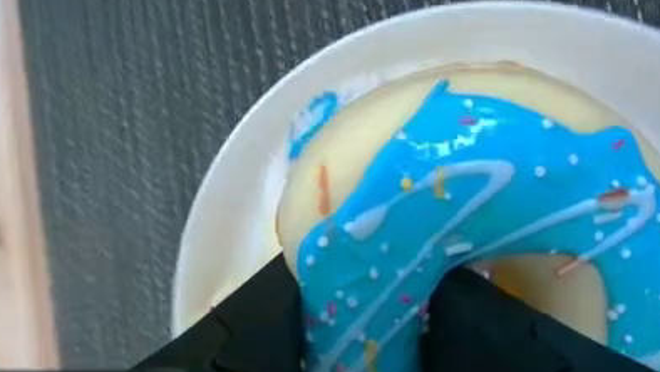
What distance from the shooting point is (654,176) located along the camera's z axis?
3.37 inches

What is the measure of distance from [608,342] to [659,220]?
0.022m

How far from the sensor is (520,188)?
7.9 centimetres

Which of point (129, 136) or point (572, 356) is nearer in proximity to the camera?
point (572, 356)

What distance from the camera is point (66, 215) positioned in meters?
0.241

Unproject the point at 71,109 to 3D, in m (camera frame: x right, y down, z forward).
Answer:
(-0.117, -0.034, 0.240)

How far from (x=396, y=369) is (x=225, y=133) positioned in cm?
13.6

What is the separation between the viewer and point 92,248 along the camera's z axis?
0.233 meters

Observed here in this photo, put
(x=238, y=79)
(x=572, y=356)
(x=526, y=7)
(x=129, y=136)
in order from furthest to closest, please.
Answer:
(x=129, y=136) → (x=238, y=79) → (x=526, y=7) → (x=572, y=356)

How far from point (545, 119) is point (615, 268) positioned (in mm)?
27

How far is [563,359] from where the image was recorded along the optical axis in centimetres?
6.3

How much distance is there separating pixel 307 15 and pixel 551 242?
5.15 inches

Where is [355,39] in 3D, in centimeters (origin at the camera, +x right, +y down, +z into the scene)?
(0.7, -4.2, 15.5)

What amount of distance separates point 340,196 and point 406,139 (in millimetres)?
13

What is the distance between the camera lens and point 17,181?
10.11 inches

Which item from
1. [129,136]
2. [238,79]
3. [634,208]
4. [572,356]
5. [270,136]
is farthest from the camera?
[129,136]

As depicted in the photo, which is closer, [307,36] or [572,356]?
[572,356]

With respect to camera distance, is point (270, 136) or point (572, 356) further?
point (270, 136)

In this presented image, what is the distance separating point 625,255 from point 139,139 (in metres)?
0.186

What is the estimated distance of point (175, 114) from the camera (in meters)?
0.213

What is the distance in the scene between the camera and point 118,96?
227mm

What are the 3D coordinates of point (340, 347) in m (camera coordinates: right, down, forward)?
(0.002, 0.025, 0.083)

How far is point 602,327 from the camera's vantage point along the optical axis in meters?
0.090
